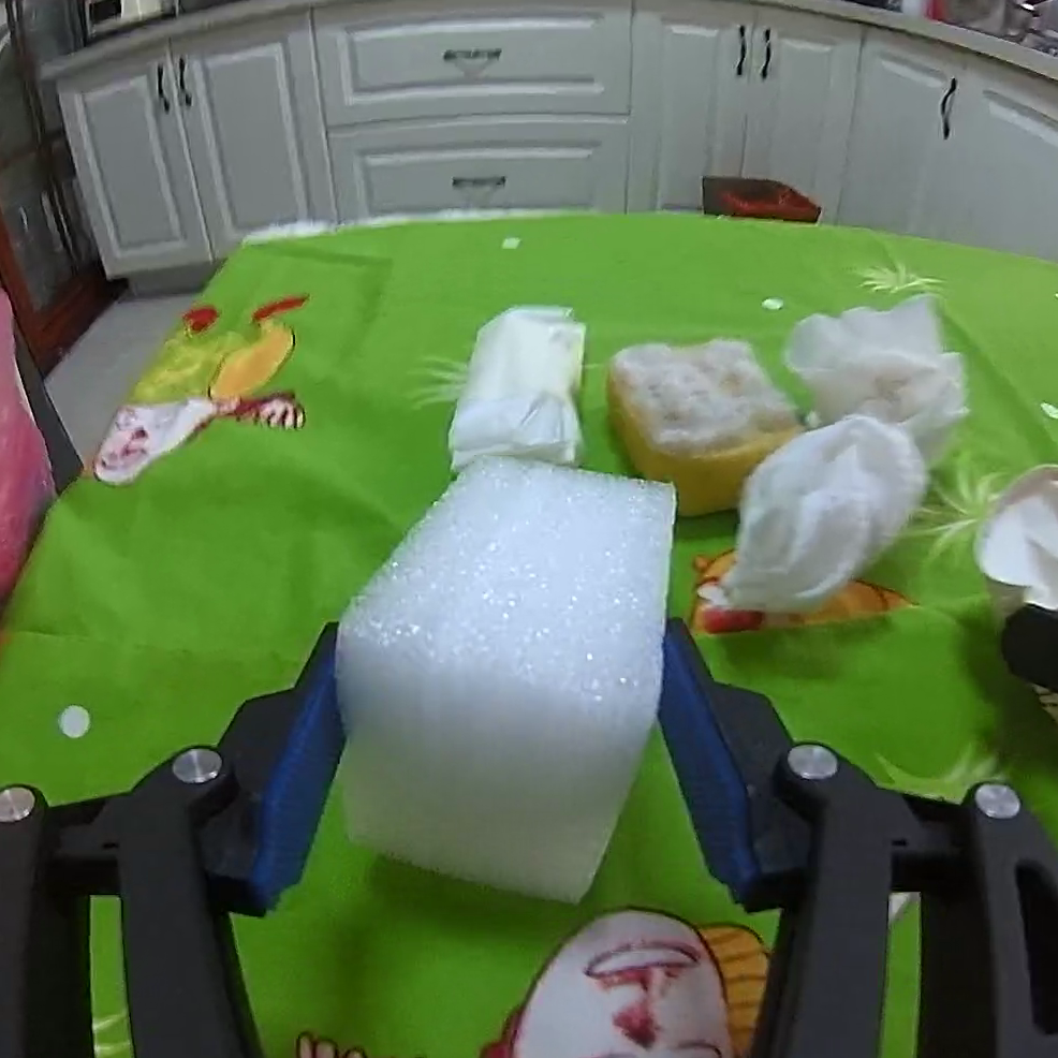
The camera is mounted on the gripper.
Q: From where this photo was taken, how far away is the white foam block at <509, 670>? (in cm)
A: 9.6 cm, roughly.
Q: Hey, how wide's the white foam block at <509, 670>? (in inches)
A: Roughly 2.0 in.
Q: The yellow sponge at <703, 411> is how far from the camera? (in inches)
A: That's 7.7 in.
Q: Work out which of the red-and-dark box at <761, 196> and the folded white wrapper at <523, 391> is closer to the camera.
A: The folded white wrapper, it seems.
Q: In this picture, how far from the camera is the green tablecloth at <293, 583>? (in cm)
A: 19.1 cm or so.
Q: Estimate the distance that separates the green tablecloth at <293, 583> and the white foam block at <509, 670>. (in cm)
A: The distance is about 11.5 cm.
